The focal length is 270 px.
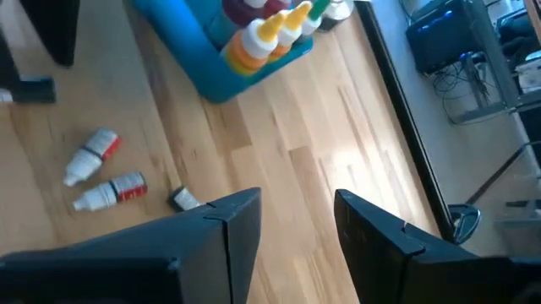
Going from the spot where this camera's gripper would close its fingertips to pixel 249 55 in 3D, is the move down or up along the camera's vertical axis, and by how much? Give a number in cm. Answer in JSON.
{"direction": "up", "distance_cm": 9.6}

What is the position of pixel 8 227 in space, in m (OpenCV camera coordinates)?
(-0.174, 0.049, 0.176)

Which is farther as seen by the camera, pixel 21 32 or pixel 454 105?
pixel 454 105

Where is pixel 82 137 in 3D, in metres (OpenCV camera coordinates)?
(-0.151, -0.012, 0.211)

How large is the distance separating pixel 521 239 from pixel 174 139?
3779mm

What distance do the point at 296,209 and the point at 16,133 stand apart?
25.4 cm

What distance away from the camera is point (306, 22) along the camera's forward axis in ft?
0.835

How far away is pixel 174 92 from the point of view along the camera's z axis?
0.264 m

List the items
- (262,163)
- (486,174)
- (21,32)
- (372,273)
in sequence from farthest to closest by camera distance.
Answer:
(486,174) → (262,163) → (21,32) → (372,273)

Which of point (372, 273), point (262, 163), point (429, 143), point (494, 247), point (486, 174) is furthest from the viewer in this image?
point (486, 174)

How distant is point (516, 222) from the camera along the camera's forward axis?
2.762 m

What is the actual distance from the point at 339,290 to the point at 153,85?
1.000 ft

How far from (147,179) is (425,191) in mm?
466

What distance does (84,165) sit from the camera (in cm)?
19.5

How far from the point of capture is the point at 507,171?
3331mm

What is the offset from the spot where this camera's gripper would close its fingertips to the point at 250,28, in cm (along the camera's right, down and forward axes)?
(-3.0, -11.3, 9.9)

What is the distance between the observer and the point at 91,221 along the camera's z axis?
7.99 inches

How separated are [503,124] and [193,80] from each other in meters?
4.590

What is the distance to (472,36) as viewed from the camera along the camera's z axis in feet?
7.476

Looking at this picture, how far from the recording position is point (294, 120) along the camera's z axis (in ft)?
1.148

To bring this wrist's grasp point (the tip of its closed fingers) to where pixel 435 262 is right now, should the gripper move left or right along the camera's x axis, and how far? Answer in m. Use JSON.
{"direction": "right", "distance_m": 0.019}

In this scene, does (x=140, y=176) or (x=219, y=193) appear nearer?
(x=140, y=176)

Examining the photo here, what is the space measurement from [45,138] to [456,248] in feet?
0.824

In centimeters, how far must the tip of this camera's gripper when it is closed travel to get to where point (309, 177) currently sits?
23.5

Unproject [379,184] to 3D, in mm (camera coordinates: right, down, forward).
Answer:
(159, 50, 422)

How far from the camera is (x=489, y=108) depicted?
99.62 inches

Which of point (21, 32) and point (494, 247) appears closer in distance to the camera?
point (21, 32)
